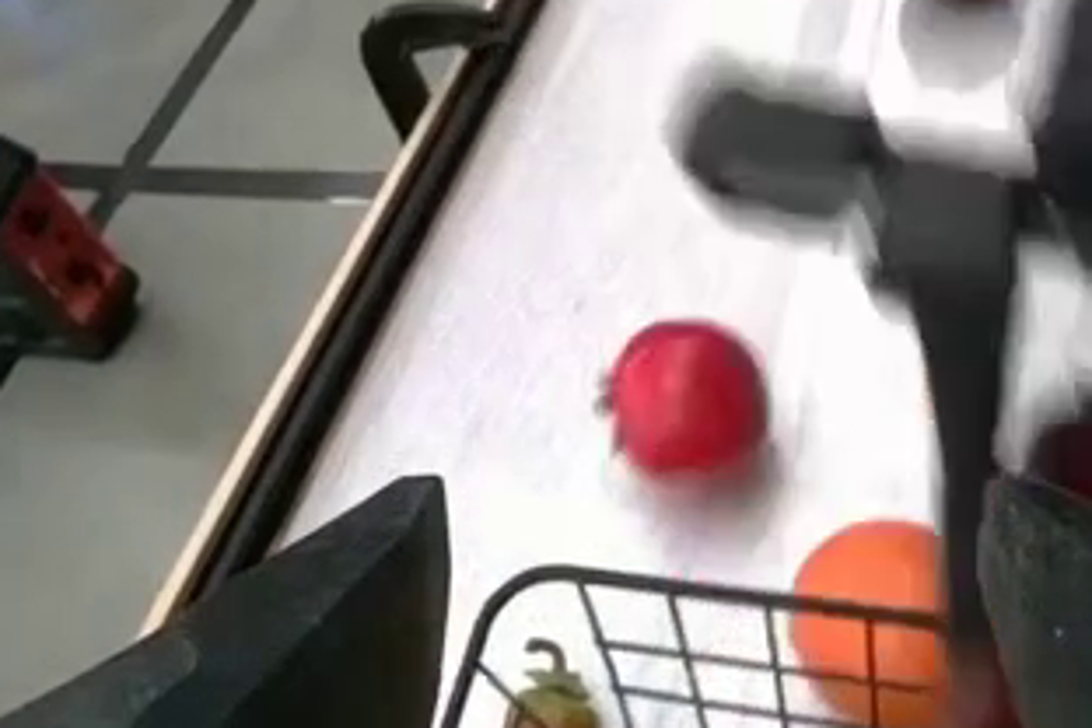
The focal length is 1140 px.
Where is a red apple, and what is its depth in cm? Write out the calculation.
Location: (687, 400)
Edges: (607, 399), (764, 399)
Span in pixels = 764 - 607 = 157 px
Actual span ~ 6.5 cm
Depth = focal length * actual span / span in pixels = 1140 * 6.5 / 157 = 47.2 cm
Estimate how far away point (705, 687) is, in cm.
43.3
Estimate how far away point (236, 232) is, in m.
1.973
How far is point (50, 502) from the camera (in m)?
1.706
